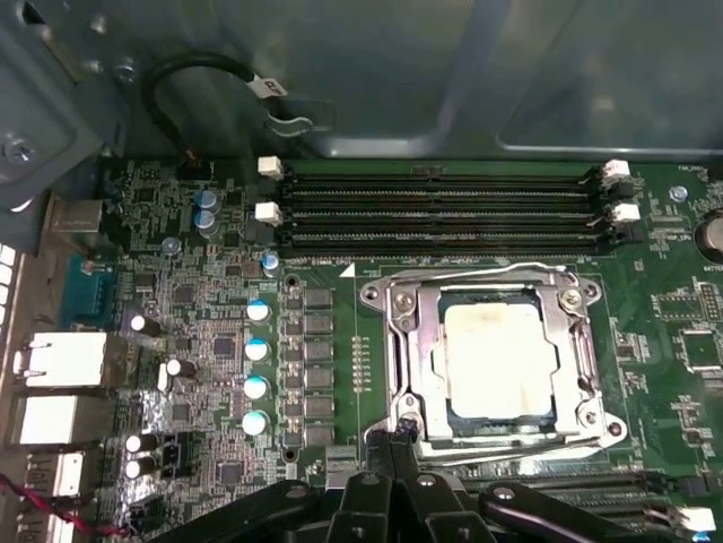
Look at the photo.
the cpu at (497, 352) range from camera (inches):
6.9
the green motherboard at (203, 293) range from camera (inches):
7.2
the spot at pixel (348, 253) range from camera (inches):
7.4
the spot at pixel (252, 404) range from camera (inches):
6.7
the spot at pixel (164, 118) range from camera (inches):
6.4
